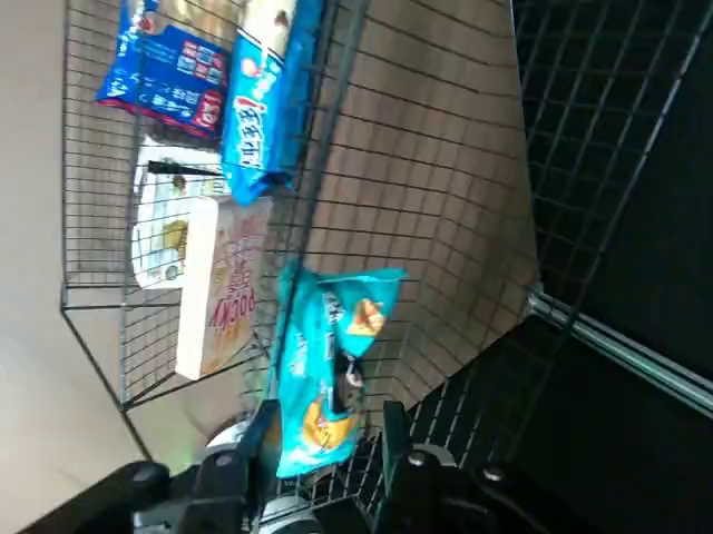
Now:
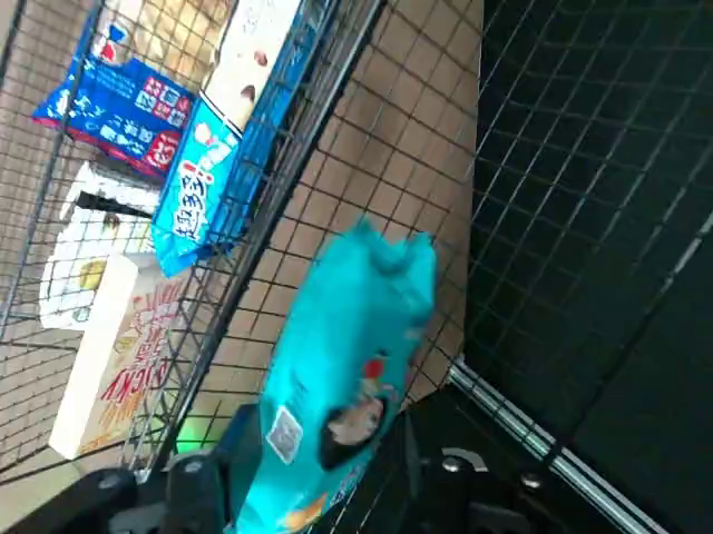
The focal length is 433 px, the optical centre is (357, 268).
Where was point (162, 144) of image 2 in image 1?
[207, 103]
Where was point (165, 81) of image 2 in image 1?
[199, 42]
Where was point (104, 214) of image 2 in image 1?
[172, 176]
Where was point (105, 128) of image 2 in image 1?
[156, 97]
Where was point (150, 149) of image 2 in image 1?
[198, 110]
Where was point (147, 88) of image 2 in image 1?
[184, 51]
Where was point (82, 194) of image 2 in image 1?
[151, 163]
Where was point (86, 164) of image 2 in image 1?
[147, 136]
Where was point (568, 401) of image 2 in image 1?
[659, 307]
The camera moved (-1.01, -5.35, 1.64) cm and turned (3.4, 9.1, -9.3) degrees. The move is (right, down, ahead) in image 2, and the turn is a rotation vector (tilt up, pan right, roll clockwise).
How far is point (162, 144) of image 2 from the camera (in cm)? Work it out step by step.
Match in image 1: (207, 103)
Lens distortion: small
With the camera's turn undone = (207, 103) rotated by (-3.4, -9.1, 9.3) degrees = (158, 94)
Shift in y = 94 - 144 = -50 px
Pixels from centre = 94 - 268 = -174 px
Depth = (focal length * move down - pixels from centre * move ahead) / shift = (433 * (-5.35) - (-174) * 1.64) / (-50) = (-2316.55 - (-285.36)) / (-50) = -2031.19 / (-50) = 40.6 cm
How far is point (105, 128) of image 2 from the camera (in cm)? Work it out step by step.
Match in image 1: (156, 97)
Lens distortion: small
With the camera's turn undone = (156, 97) rotated by (-3.4, -9.1, 9.3) degrees = (103, 75)
Shift in y = 75 - 128 = -53 px
Pixels from centre = 75 - 268 = -193 px
Depth = (focal length * move down - pixels from centre * move ahead) / shift = (433 * (-5.35) - (-193) * 1.64) / (-53) = (-2316.55 - (-316.52)) / (-53) = -2000.03 / (-53) = 37.7 cm
